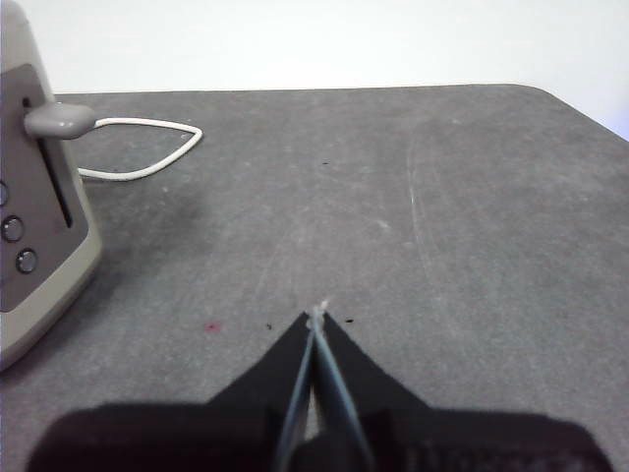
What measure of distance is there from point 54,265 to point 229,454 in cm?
25.2

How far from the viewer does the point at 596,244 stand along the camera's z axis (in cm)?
36.2

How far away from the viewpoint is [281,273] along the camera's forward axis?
0.328 m

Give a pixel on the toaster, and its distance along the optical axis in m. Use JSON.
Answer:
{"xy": [34, 237], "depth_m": 0.243}

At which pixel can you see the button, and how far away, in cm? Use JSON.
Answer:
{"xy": [12, 229], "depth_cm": 22.7}

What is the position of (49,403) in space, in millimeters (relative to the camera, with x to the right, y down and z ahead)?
(-145, 90, 236)

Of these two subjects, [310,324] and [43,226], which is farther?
[43,226]

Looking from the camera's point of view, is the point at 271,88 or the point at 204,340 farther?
the point at 271,88

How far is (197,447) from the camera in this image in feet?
0.172

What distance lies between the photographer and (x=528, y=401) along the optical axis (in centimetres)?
24.0

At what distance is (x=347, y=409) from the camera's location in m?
0.082

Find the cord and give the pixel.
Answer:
(163, 165)

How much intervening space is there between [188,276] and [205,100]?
0.413 metres

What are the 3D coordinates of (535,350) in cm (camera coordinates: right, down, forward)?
(12.9, 7.0, 27.0)

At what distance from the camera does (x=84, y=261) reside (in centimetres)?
28.6

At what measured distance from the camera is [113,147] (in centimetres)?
51.5

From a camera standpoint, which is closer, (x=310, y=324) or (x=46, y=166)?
(x=310, y=324)

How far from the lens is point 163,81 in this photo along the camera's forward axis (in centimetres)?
68.8

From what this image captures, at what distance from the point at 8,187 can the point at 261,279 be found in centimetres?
16.1

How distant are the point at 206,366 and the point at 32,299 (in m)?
0.102
